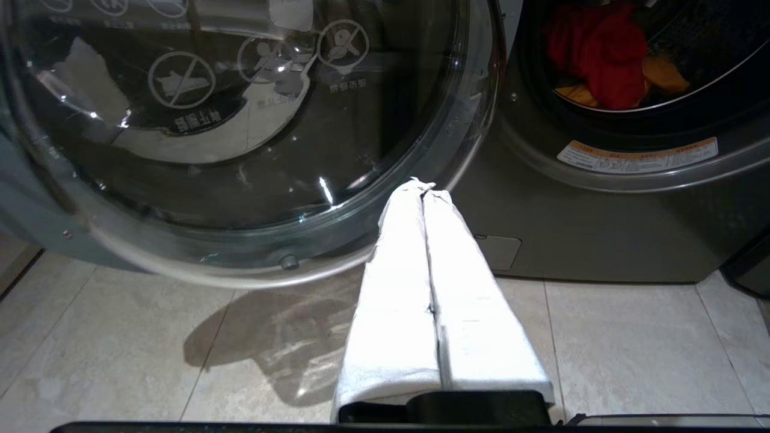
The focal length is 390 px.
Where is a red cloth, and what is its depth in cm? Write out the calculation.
Position in the image: (594, 38)
Edge pixels: (551, 59), (645, 53)
Apparent size = sqrt((645 - 551)**2 + (59 - 53)**2) = 94 px
Real size ~ 16.0 cm
Distance from the camera = focal length * real size / apparent size = 390 * 16.0 / 94 = 66.4 cm
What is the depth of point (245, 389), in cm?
71.0
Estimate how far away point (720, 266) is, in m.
0.785
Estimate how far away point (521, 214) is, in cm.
70.1
